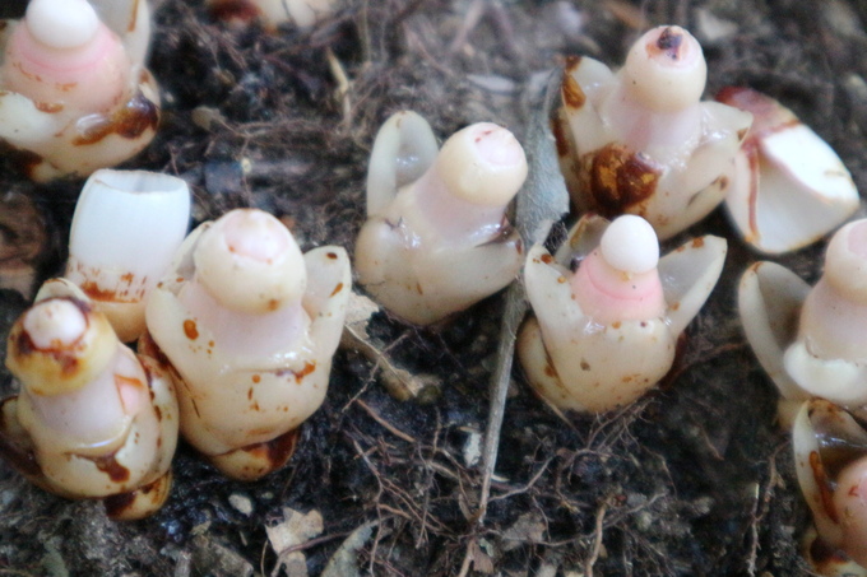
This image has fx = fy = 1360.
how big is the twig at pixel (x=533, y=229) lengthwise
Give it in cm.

6.0

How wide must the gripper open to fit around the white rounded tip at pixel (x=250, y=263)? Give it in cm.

1.2

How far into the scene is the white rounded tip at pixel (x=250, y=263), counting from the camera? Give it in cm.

13.9

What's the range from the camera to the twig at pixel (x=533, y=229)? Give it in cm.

17.6

